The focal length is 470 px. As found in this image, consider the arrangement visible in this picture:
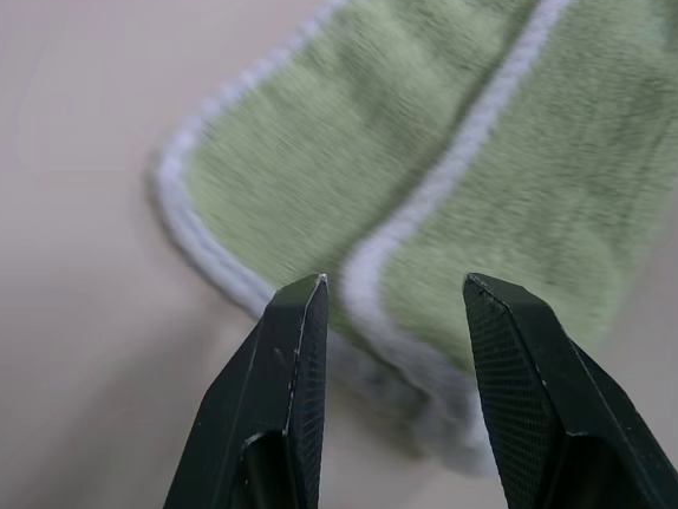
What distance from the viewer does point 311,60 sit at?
0.18 meters

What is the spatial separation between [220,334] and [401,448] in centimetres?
6.0

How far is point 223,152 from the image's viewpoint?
0.16m

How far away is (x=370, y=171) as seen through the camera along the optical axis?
15.7 cm

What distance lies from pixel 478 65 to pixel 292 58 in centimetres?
7.1

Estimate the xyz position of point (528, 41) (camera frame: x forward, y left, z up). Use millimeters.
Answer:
(177, -74, 83)

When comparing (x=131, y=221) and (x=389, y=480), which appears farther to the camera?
(x=131, y=221)

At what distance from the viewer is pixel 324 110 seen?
167 mm

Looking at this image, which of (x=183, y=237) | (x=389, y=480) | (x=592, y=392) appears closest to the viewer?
(x=592, y=392)

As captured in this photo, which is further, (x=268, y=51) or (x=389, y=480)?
(x=268, y=51)

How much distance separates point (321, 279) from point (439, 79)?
9.5 cm

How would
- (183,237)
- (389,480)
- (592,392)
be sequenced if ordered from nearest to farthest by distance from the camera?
(592,392), (389,480), (183,237)

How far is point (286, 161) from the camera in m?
0.16

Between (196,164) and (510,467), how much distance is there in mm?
132

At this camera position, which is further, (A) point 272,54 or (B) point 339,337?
(A) point 272,54

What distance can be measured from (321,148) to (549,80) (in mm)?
89

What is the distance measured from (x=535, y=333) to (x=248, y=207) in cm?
10.5

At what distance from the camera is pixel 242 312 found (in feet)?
0.46

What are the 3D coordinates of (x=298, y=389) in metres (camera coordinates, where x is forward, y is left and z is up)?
(0.068, 0.006, -0.020)

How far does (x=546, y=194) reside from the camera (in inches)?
5.93

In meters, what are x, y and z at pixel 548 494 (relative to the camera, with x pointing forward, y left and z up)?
(0.064, -0.029, -0.034)

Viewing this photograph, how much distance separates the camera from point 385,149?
0.526ft

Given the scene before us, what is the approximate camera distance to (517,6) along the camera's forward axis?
185 mm
